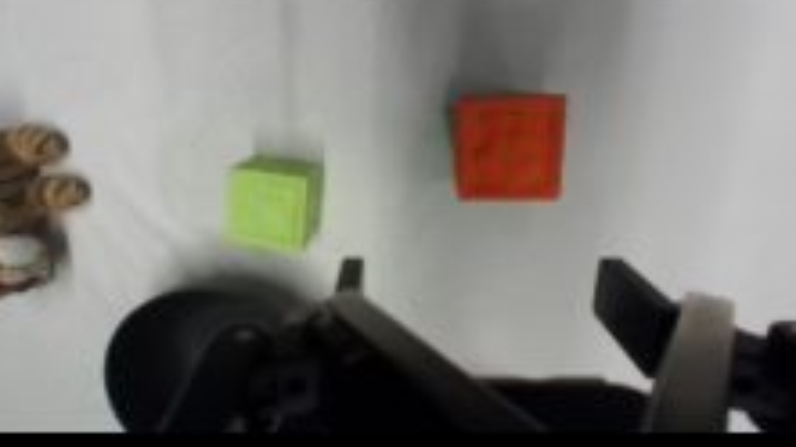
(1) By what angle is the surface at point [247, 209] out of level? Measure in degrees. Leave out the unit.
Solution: 3
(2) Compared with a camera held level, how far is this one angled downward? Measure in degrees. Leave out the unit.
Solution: 73
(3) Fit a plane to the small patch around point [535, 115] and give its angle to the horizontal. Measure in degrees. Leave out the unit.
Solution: 6
